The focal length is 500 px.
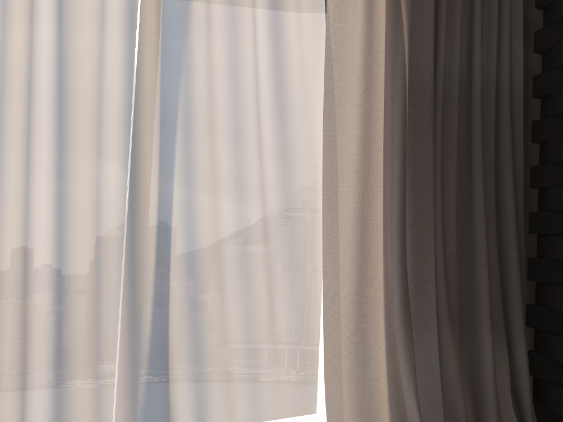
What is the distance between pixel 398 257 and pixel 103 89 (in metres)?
1.14

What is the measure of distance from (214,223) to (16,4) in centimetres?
83

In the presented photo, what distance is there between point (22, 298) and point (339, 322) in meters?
1.03

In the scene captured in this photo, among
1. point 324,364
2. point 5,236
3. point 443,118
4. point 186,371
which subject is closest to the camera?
point 5,236

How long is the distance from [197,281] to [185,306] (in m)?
0.10

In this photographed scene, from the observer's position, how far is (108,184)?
1626 mm

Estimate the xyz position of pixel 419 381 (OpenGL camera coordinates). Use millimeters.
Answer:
(524, -652, -1853)

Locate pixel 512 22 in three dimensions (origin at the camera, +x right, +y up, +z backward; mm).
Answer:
(1062, 873, -2176)

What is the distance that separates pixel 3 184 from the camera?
1.44 meters

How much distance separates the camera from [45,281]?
5.14ft

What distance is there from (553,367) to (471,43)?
1411mm

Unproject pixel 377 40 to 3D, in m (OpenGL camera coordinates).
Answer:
(0.37, 0.66, -1.87)

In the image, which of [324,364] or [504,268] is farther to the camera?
[504,268]

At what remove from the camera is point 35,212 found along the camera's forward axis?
61.2 inches

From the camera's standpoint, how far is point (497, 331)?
6.51 ft

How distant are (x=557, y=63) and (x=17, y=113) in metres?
1.95

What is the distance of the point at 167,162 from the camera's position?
5.52 ft

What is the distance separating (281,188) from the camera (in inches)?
71.7

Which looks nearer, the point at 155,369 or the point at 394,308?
the point at 155,369

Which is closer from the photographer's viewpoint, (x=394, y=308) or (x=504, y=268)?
(x=394, y=308)

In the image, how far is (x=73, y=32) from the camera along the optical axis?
1.50m

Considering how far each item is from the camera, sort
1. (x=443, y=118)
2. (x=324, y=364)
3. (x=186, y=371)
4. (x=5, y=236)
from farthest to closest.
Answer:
(x=443, y=118), (x=324, y=364), (x=186, y=371), (x=5, y=236)

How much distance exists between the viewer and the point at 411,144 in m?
1.95
